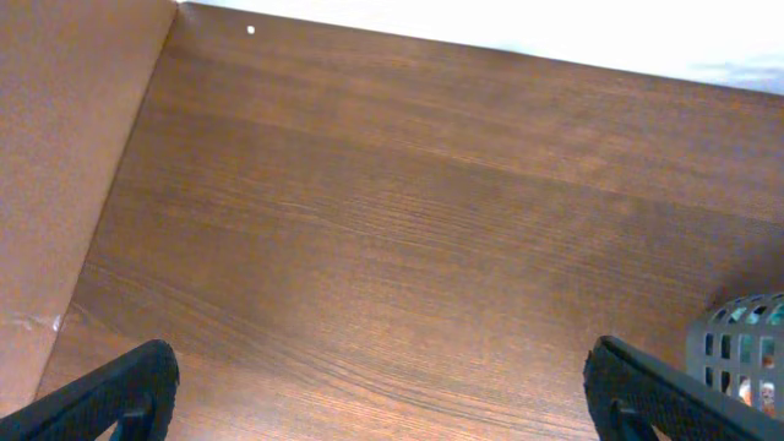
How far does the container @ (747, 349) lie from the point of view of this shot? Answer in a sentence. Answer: The distance between the lens and the container @ (747, 349) is 0.319 m.
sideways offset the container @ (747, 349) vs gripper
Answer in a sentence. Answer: To line the gripper up with the container @ (747, 349), it needs to move 0.288 m right.
